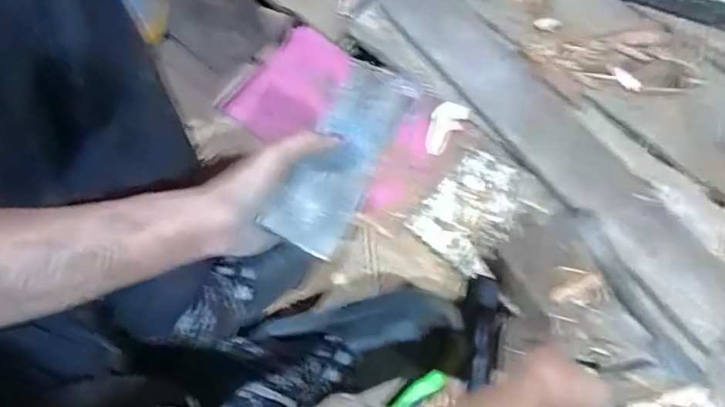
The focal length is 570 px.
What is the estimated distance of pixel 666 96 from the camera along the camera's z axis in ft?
2.74

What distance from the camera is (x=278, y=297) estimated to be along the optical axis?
70.6 centimetres

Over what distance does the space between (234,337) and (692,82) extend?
2.426 ft

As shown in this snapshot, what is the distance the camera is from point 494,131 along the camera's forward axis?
809mm

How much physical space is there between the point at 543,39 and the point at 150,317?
678mm

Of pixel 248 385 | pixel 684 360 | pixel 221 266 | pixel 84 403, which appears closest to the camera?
pixel 84 403

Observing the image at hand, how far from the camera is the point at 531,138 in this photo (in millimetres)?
800

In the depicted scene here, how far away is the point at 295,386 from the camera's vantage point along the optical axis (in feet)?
1.88

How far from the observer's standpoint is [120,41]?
1.647ft

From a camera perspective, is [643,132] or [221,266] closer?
[221,266]

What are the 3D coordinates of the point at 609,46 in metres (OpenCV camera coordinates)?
(0.381, -0.242, 0.876)

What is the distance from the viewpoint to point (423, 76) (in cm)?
82.6

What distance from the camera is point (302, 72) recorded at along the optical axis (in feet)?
2.78

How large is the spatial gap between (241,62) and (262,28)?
0.07 meters

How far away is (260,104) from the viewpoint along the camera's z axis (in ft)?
2.75

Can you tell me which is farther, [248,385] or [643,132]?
[643,132]

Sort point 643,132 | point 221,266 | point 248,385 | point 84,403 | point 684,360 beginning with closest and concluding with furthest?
point 84,403
point 248,385
point 221,266
point 684,360
point 643,132

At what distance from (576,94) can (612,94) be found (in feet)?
0.18

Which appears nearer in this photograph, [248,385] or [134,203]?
[134,203]

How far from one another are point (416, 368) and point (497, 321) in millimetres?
140

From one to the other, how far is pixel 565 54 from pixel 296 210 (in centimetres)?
57.8

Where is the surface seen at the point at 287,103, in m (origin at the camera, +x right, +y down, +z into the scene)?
(-0.110, -0.146, 0.831)

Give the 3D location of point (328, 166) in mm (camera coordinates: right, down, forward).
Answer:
(-27, -30, 462)
